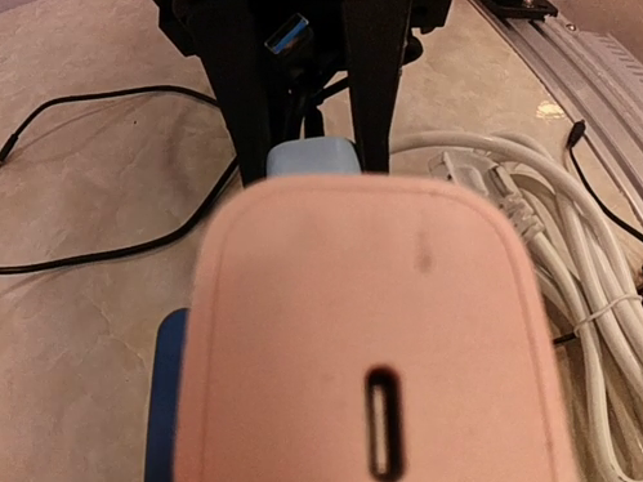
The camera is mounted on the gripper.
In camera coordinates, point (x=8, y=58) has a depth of 35.6 cm.
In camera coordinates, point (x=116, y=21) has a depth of 37.6 cm.
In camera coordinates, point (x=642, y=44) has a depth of 34.1 cm.
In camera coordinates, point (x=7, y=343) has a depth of 17.3 cm.
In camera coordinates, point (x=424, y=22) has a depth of 15.1 cm.
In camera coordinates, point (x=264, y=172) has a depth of 12.8 cm.
